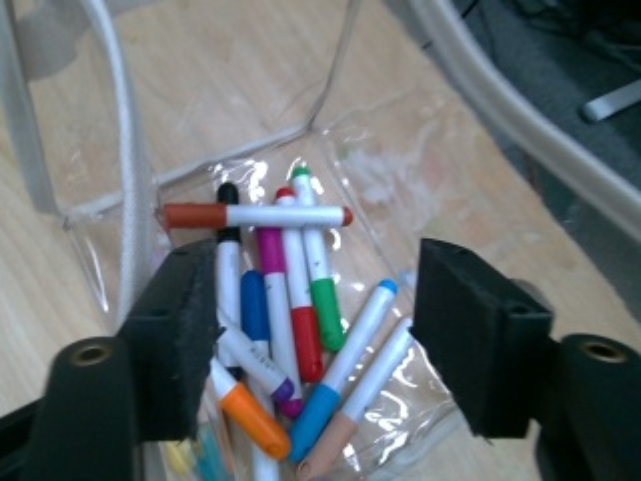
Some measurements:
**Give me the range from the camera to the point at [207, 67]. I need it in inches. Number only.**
13.9

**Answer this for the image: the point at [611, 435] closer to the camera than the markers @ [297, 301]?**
yes

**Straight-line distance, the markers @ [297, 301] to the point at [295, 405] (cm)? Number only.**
6.4

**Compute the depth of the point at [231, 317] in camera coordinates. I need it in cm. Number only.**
27.0

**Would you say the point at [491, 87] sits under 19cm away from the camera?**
yes

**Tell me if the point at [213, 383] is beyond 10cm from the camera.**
yes

